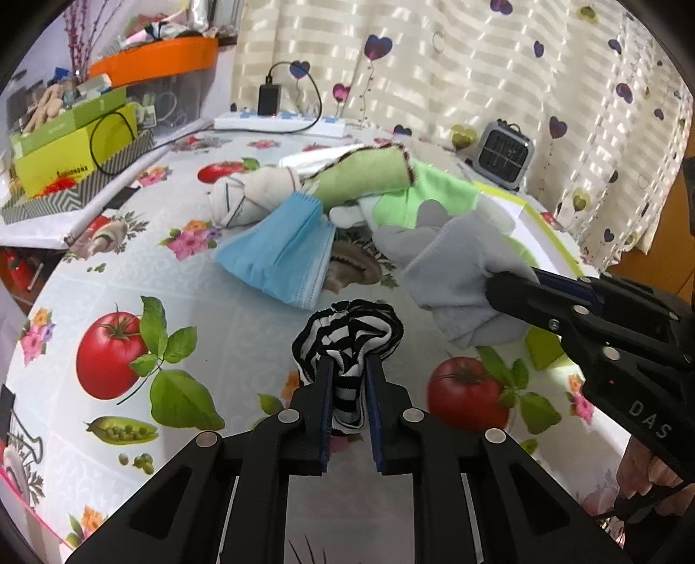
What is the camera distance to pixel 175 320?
0.152 metres

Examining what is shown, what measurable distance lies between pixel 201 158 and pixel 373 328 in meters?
0.358

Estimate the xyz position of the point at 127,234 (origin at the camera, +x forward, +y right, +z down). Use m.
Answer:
(0.191, -0.214, -0.059)

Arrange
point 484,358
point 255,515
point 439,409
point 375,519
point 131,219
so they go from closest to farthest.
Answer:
point 255,515
point 375,519
point 439,409
point 484,358
point 131,219

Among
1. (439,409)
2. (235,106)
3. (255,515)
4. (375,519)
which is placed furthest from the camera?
(235,106)

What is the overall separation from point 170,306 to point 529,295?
21.2cm

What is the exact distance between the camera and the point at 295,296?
0.536 feet

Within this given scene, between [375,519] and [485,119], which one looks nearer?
[375,519]

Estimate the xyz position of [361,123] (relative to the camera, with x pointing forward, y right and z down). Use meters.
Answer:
(0.544, 0.035, -0.409)

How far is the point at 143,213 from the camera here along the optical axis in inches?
8.45

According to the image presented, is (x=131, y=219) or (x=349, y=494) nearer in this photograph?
(x=349, y=494)

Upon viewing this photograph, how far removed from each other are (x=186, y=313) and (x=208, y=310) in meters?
0.016

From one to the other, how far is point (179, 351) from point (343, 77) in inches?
24.05

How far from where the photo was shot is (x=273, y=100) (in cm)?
39.5

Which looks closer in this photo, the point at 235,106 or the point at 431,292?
the point at 431,292

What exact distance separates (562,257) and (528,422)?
0.266 m

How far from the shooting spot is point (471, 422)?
14.4 cm

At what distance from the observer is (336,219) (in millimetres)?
199

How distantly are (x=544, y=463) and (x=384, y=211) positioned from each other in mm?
239

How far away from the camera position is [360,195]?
214mm

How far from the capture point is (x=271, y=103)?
1.312 feet

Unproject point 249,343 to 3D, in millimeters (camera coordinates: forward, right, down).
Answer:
(154, -60, 30)

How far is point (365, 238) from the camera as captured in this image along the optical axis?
0.791 feet
